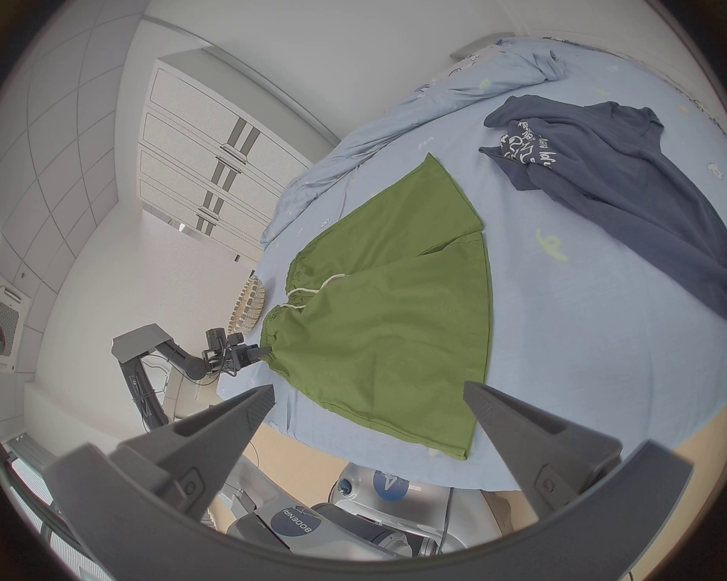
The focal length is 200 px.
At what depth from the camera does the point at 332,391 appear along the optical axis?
28.8 cm

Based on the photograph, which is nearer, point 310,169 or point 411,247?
point 411,247

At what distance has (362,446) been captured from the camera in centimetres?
23.0

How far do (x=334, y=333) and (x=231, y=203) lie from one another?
1873 mm

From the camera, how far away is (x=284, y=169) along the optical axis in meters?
1.30

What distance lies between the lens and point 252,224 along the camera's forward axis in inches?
70.26

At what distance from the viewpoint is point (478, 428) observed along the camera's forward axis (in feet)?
0.51

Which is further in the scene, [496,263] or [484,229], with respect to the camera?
[484,229]

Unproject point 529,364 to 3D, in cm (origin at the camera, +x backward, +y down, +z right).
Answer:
(-15.1, 7.0, 15.6)

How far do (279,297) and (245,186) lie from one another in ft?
4.43

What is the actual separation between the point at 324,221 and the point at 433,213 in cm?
46.0

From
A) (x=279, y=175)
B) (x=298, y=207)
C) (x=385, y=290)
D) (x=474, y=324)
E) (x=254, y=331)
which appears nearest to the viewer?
(x=474, y=324)

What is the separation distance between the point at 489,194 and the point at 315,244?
48.4 centimetres

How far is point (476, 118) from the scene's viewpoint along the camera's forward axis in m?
0.35

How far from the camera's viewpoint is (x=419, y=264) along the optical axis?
0.27 meters

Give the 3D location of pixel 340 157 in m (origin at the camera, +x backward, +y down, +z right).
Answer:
(-0.760, -0.564, -0.096)

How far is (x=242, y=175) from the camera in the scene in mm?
1318

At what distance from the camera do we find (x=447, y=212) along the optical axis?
0.982 ft

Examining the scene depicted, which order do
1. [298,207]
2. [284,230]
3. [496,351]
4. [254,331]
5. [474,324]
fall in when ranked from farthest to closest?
1. [284,230]
2. [298,207]
3. [254,331]
4. [474,324]
5. [496,351]

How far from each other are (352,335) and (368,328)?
0.04 m

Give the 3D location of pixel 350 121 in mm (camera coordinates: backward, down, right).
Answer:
(-1385, -1415, -104)

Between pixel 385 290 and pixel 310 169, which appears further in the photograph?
pixel 310 169

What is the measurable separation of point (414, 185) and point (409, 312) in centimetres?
27.4
